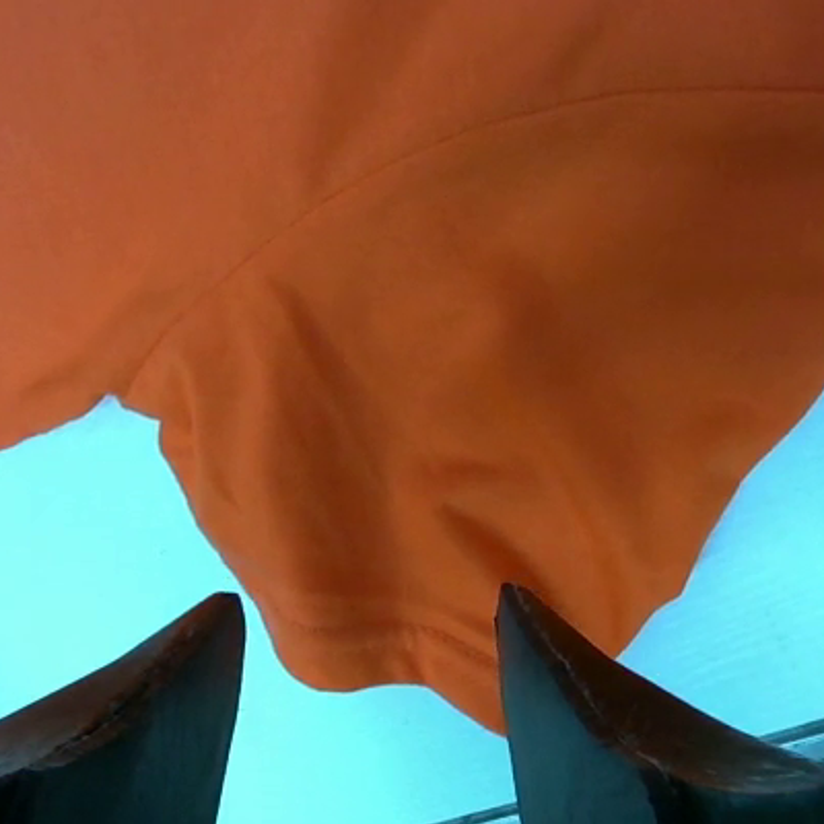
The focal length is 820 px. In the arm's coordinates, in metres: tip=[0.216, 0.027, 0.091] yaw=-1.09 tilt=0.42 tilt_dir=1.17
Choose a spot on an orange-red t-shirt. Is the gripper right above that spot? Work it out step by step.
Orange-red t-shirt: pixel (468, 287)
Where the gripper would land: (451, 439)
Gap right in the picture ≈ 0.003 m
Gap up in the picture ≈ 0.039 m
Picture right, in the arm's axes = (cos(yaw), sin(yaw)) = (cos(-1.09), sin(-1.09)) = (0.462, -0.887)
Picture up, in the arm's axes = (-sin(yaw), cos(yaw)) = (0.887, 0.462)
Move = gap right × picture right + gap up × picture up = 0.003 × (0.462, -0.887) + 0.039 × (0.887, 0.462) = (0.036, 0.015) m
New position = tip + move = (0.216, 0.027) + (0.036, 0.015) = (0.252, 0.042) m
Distance to move = √(0.036² + 0.015²) = 0.039 m
Lined up (within 0.02 m)? 0.039 ≥ 0.02, so no
